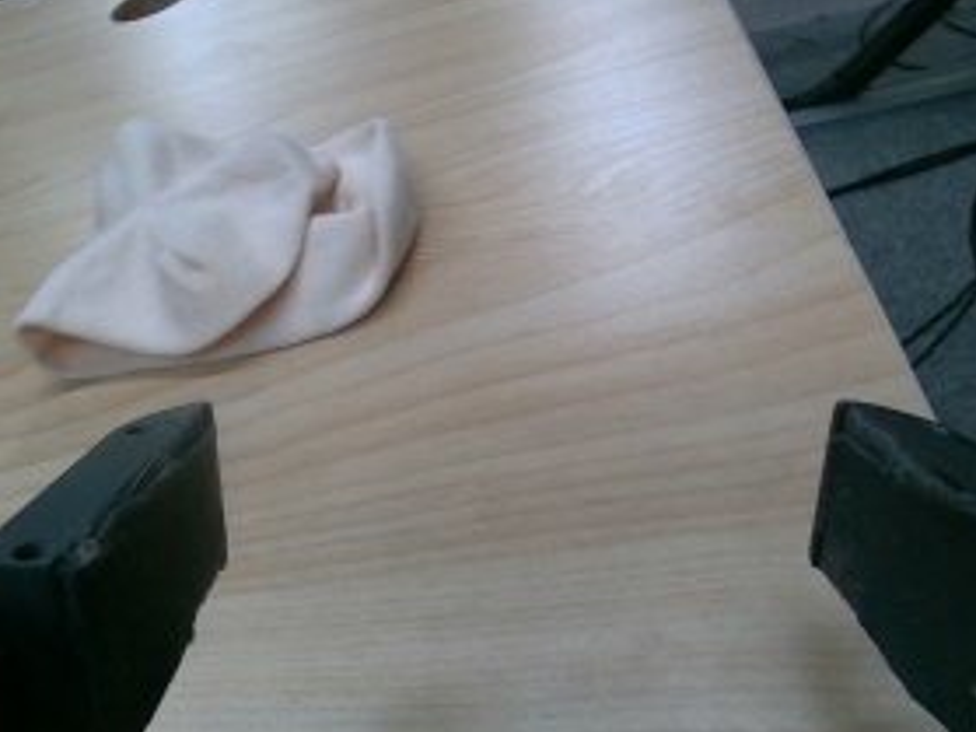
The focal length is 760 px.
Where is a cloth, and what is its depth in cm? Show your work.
Pixel: (243, 253)
Edges: (81, 250), (406, 246)
Apparent span = √((406 - 81)² + (250 - 246)²) = 325 px
Real span ≈ 8.6 cm
Distance from the camera = focal length × real span / apparent span = 760 × 8.6 / 325 = 20.1 cm
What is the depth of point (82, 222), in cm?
25.1
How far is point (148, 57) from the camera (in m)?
0.336
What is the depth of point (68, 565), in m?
0.062
